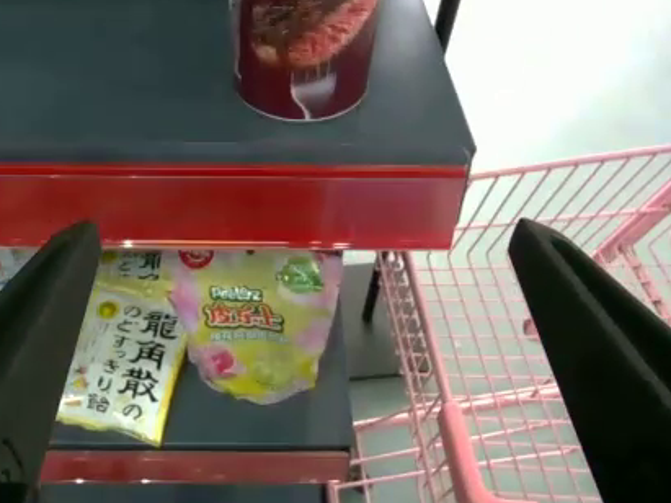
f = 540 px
- Give the depth of pixel column 359, row 208 relative to the camera. Use centimetres. No need to be exact.
= 24
- 460 cm — is pixel column 559, row 75 closer than that to the camera?
= Yes.
- What's the depth of pixel column 294, row 445 in this frame in centimetres? No need to be exact.
= 56
- In the actual world, pixel column 359, row 208 is how far from pixel column 559, row 75 in centimetres? No need to be exact.
= 200
